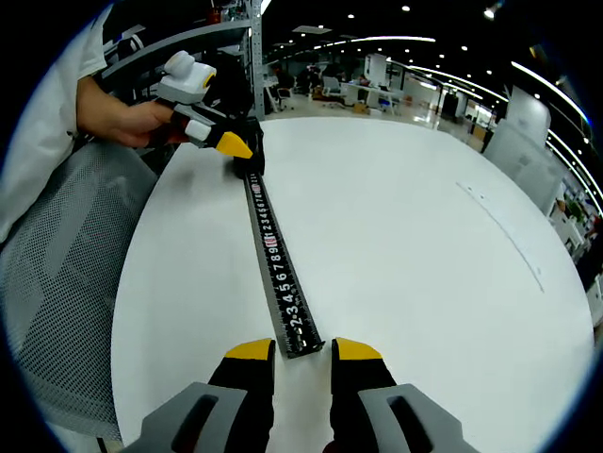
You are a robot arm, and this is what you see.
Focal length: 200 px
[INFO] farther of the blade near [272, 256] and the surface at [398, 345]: The blade near [272, 256]
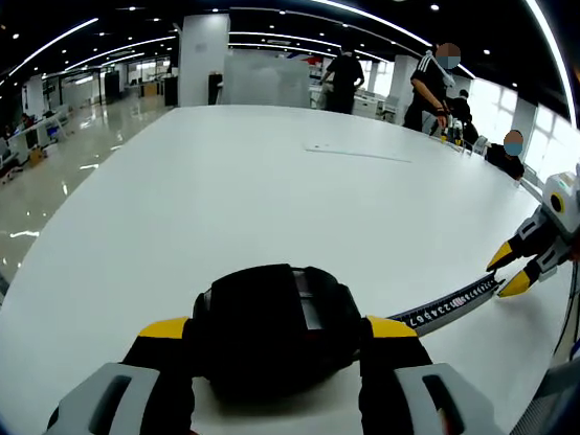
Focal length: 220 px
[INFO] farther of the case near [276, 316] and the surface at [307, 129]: The surface at [307, 129]
